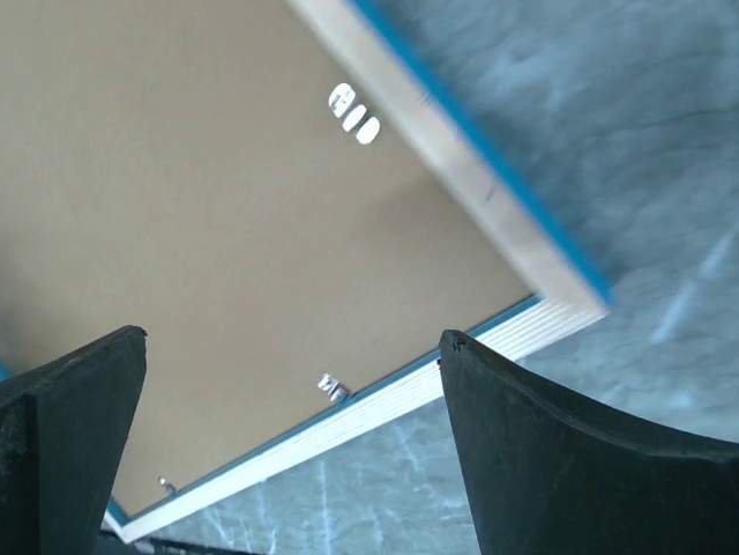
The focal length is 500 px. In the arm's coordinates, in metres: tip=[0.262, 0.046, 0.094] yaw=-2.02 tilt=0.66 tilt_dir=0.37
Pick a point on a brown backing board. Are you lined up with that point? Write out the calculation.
Brown backing board: at (158, 197)
Going straight down, the gripper lands at: (394, 245)
Offset right in the picture ≈ -0.132 m
Offset up in the picture ≈ 0.005 m
Picture right, in the arm's axes = (cos(yaw), sin(yaw)) = (cos(-2.02), sin(-2.02)) = (-0.434, -0.901)
Picture up, in the arm's axes = (-sin(yaw), cos(yaw)) = (0.901, -0.434)
Move = offset right · picture right + offset up · picture up = -0.132 · (-0.434, -0.901) + 0.005 · (0.901, -0.434) = (0.062, 0.117) m
Target = tip + move = (0.262, 0.046) + (0.062, 0.117) = (0.324, 0.163) m
Length of the move = √(0.062² + 0.117²) = 0.132 m
Lined up (within 0.02 m)? 0.132 ≥ 0.02, so no
